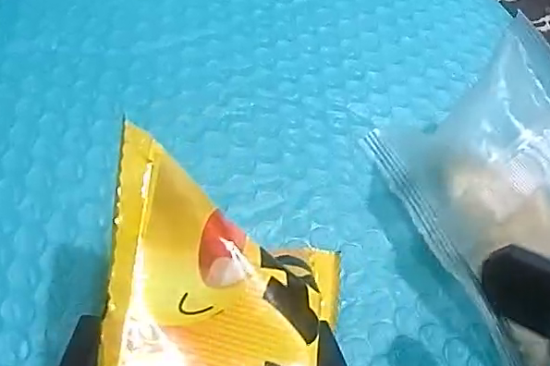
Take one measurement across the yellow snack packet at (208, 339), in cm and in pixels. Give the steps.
Physical size ≈ 3.9 cm
Edges: (102, 328), (316, 351)
Apparent size = √((316 − 102)² + (351 − 328)²) = 215 px
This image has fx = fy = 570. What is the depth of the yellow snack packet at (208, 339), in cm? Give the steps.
Depth = focal length × physical size ÷ apparent size = 570 × 3.9 ÷ 215 = 10.3 cm
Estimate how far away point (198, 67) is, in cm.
16.9
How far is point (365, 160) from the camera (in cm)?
16.4
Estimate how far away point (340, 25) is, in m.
0.188
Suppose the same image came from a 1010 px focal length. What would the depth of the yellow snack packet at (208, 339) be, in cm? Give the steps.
Depth = focal length × physical size ÷ apparent size = 1010 × 3.9 ÷ 215 = 18.3 cm
